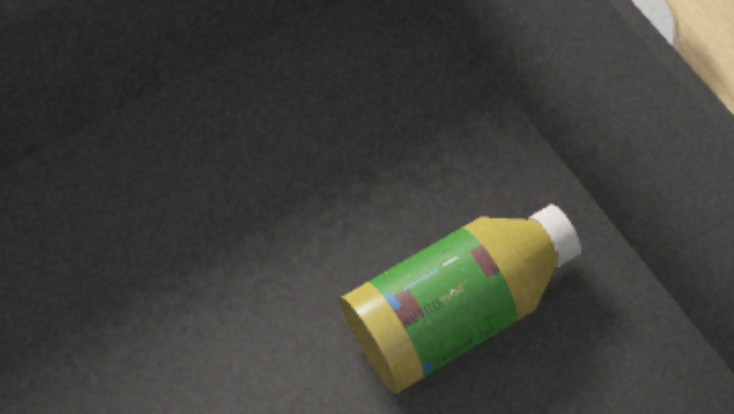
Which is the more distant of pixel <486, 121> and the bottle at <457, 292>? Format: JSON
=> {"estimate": "pixel <486, 121>"}
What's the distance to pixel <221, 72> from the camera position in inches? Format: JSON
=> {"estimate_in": 31.7}
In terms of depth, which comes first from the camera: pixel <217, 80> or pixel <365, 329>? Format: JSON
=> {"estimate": "pixel <365, 329>"}
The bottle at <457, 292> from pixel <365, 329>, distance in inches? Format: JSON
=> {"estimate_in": 1.9}
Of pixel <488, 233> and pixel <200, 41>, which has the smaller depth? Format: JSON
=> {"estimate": "pixel <488, 233>"}
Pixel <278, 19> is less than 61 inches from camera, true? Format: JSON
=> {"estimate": true}
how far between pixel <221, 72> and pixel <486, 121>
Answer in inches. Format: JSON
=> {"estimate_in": 6.2}
